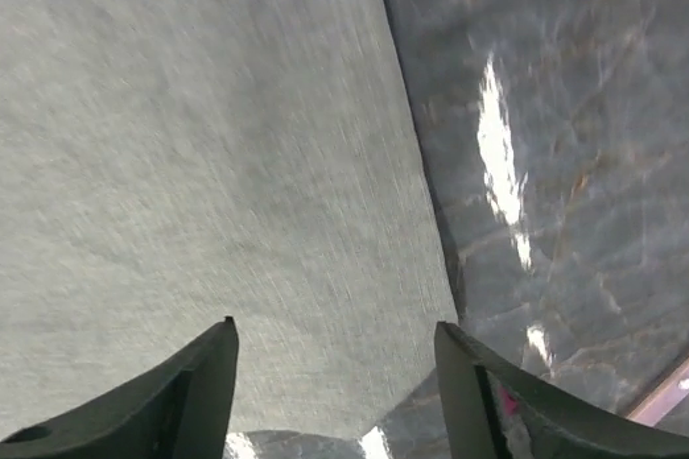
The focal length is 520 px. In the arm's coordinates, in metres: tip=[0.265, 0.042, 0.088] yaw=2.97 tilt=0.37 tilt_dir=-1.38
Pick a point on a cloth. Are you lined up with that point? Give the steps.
Cloth: pixel (169, 145)
Where the gripper would land: (363, 213)
Offset right in the image ≈ -0.081 m
Offset up in the image ≈ 0.027 m
Image right, in the arm's axes = (cos(yaw), sin(yaw)) = (cos(2.97), sin(2.97)) = (-0.985, 0.171)
Image up, in the arm's axes = (-sin(yaw), cos(yaw)) = (-0.171, -0.985)
Move = offset right × image right + offset up × image up = -0.081 × (-0.985, 0.171) + 0.027 × (-0.171, -0.985) = (0.075, -0.040) m
Target = tip + move = (0.265, 0.042) + (0.075, -0.040) = (0.340, 0.002) m
Length of the move = √(0.075² + (-0.040)²) = 0.085 m
Lined up (within 0.02 m)? 0.085 ≥ 0.02, so no
